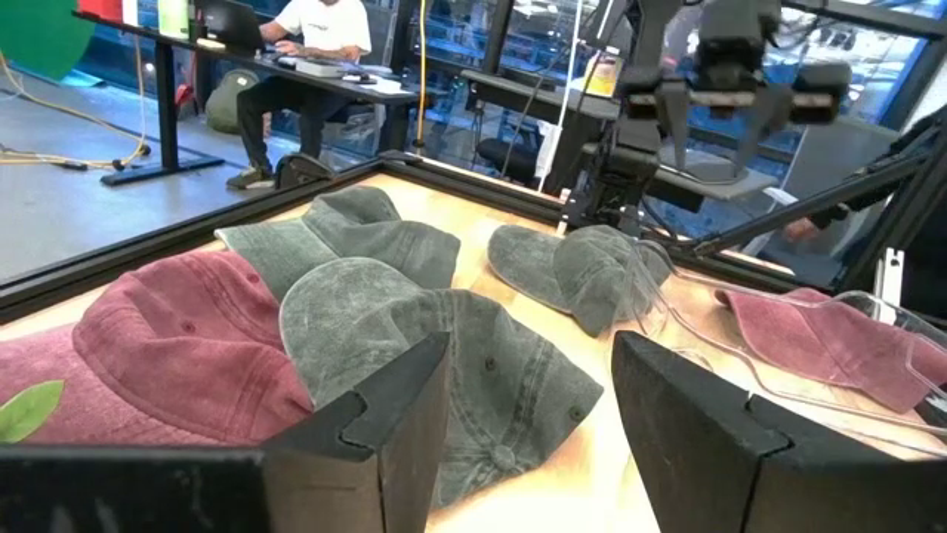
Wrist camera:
> Approach-axis distance from fingertips to the carried grey hat at (570, 271), please. Give it in meters. Return JSON.
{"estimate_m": 0.372}
> What direction, left or right, puts the gripper in line with the carried grey hat at (570, 271)? Return JSON.
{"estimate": "right"}
